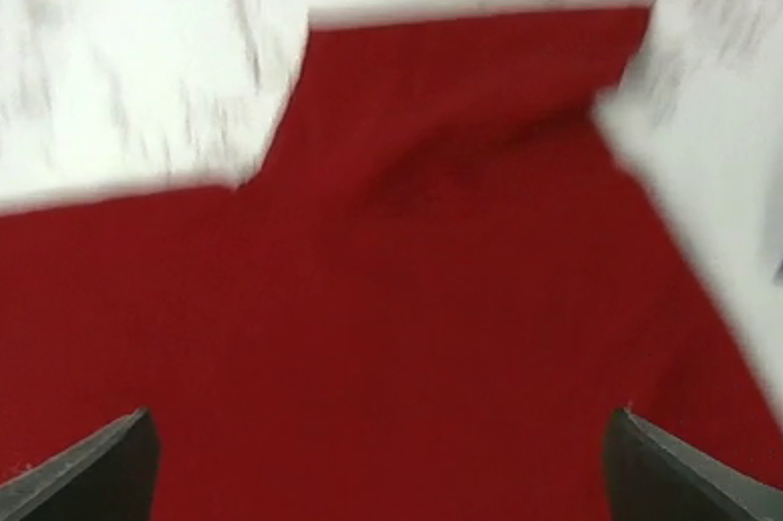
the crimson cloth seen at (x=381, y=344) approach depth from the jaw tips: 6.6 in
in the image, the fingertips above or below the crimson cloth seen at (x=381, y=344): below
